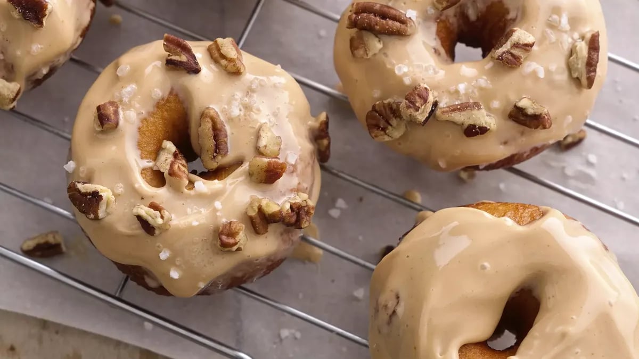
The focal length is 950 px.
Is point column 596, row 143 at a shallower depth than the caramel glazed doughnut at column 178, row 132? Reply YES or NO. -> NO
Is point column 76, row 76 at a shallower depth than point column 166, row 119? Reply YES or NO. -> NO
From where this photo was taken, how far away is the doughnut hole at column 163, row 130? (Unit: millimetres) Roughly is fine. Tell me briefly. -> Roughly 314 millimetres from the viewpoint.
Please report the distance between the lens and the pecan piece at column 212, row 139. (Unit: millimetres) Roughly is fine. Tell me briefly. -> That's 307 millimetres.
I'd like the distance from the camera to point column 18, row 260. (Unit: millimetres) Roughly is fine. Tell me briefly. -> Approximately 348 millimetres.
